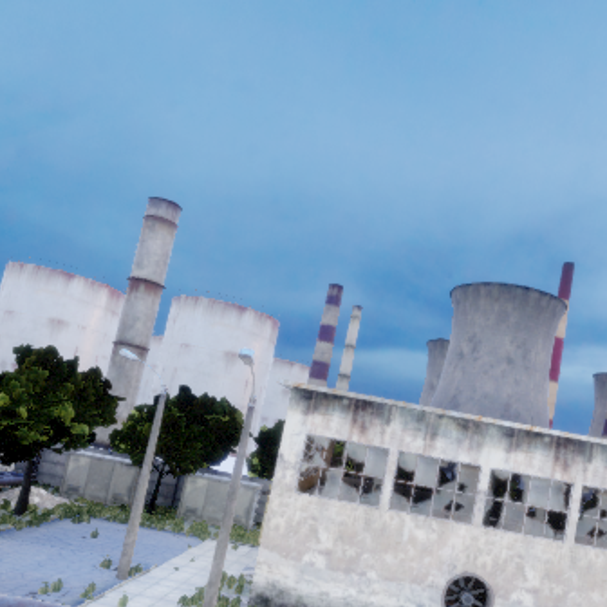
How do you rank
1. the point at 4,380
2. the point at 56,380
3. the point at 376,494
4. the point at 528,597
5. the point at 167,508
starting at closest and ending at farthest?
the point at 528,597
the point at 376,494
the point at 4,380
the point at 56,380
the point at 167,508

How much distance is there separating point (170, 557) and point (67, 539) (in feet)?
18.5

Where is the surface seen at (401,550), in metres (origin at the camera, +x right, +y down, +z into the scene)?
(4.24, 10.70, 23.05)

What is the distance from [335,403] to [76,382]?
65.9 feet

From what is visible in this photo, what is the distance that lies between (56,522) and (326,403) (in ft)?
69.6

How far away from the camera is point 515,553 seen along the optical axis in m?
22.4

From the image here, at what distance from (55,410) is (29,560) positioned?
29.3 feet

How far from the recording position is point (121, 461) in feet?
147

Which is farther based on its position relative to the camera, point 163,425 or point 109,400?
point 163,425

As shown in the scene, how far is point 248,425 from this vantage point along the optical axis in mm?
20861

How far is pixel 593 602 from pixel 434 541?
23.9 ft

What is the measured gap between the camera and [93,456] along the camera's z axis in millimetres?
45317

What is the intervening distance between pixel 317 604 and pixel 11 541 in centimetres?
1678

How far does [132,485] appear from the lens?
146 ft

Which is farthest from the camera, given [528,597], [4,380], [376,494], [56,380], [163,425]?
[163,425]

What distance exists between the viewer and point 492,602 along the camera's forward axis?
21.4 meters

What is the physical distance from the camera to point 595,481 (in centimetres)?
2269

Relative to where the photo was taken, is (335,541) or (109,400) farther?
(109,400)

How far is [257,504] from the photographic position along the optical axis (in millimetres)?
44674

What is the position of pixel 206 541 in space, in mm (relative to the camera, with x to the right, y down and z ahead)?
(-6108, 15848, 37134)

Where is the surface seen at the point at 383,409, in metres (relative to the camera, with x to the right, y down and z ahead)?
(3.64, 4.85, 24.69)

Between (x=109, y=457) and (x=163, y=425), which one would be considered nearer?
(x=163, y=425)

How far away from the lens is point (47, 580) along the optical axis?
2462 centimetres
